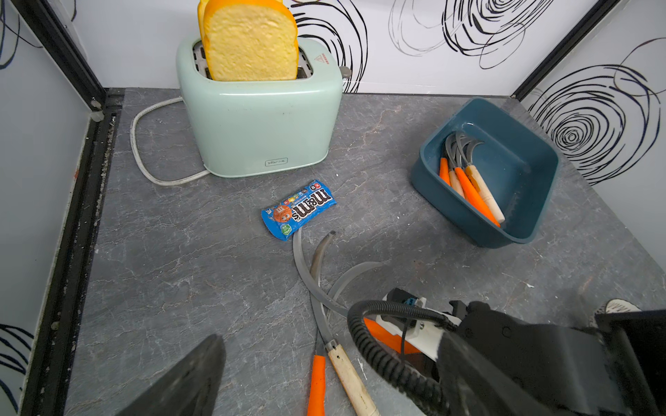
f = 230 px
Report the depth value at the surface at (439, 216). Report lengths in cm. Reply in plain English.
47.3 cm, roughly.
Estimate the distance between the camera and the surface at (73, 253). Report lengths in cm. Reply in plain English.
It's about 34.4 cm away.
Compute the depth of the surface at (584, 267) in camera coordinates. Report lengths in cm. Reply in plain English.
It's roughly 49.6 cm from the lens.
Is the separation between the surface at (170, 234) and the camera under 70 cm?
yep
